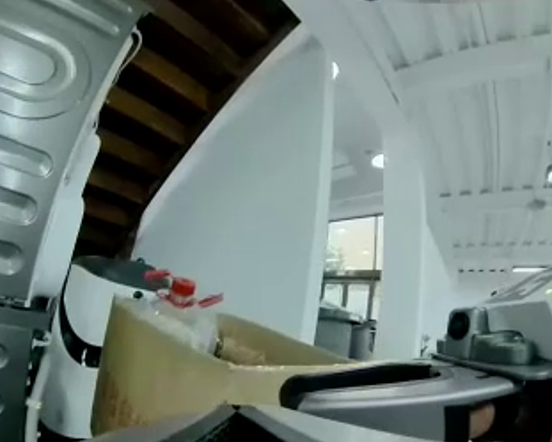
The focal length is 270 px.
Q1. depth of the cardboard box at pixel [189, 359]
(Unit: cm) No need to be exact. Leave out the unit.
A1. 39

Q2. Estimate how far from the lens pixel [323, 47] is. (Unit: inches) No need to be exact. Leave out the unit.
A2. 56

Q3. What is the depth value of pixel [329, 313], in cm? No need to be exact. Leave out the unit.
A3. 120

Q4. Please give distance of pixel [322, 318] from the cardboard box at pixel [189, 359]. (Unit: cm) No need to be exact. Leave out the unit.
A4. 88

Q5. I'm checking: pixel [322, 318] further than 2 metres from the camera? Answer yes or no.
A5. no

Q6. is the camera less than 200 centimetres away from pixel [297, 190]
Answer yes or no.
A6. yes

